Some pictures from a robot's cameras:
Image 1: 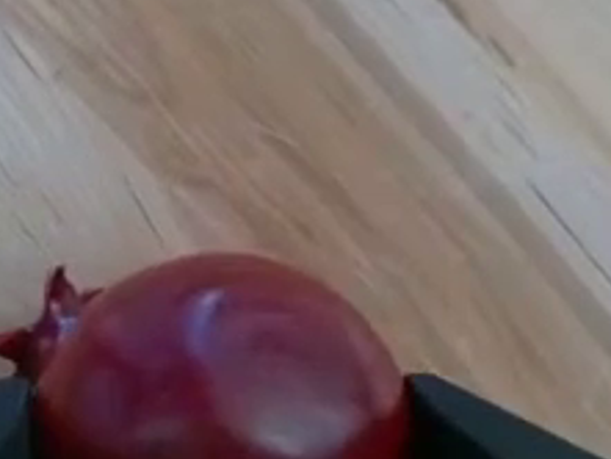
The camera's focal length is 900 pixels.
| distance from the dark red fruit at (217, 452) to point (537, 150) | 64 millimeters |
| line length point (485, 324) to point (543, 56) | 38 millimeters |
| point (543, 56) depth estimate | 129 millimeters |
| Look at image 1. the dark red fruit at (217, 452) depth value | 95 millimeters |
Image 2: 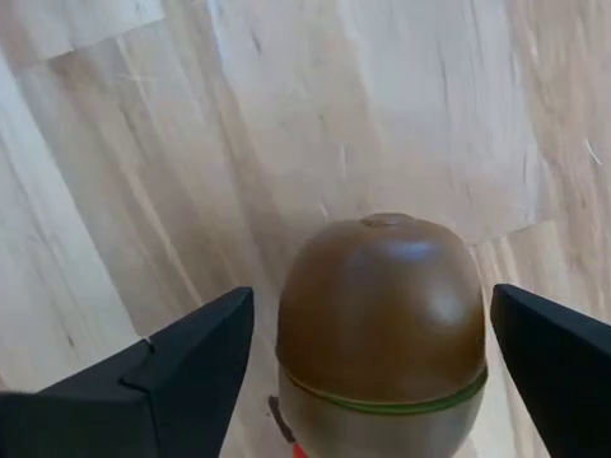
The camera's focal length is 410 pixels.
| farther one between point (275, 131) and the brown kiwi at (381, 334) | point (275, 131) |
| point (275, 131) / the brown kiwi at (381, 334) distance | 64 millimeters |
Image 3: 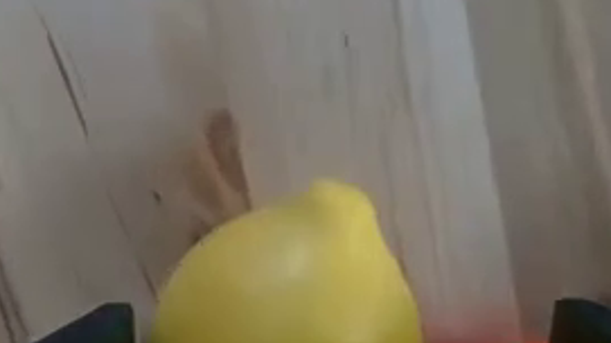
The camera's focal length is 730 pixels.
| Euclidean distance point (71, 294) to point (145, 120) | 36 millimeters |
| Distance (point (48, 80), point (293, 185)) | 48 millimeters |
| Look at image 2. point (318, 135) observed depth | 118 millimeters |
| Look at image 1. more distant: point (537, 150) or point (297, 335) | point (537, 150) |
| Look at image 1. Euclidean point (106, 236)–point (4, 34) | 32 millimeters |
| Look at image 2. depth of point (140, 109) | 118 millimeters |
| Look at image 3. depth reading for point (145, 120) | 133 millimeters |
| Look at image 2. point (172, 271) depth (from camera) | 128 millimeters |
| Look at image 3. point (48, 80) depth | 132 millimeters |
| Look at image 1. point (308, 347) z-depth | 102 millimeters |
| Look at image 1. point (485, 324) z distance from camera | 134 millimeters |
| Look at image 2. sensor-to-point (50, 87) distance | 118 millimeters |
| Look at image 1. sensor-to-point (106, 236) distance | 128 millimeters |
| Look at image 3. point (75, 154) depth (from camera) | 134 millimeters |
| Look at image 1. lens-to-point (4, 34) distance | 122 millimeters |
